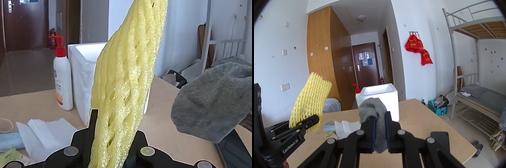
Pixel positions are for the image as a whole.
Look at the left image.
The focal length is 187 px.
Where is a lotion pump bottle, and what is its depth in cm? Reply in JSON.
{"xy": [62, 80], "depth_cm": 45.7}
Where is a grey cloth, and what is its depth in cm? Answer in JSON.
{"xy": [221, 98], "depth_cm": 14.2}
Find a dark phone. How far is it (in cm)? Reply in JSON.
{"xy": [235, 154], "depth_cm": 29.5}
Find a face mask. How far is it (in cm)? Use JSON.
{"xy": [3, 136], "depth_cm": 31.5}
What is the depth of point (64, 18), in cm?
314.1
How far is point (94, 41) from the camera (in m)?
2.065
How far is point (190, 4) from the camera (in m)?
2.081
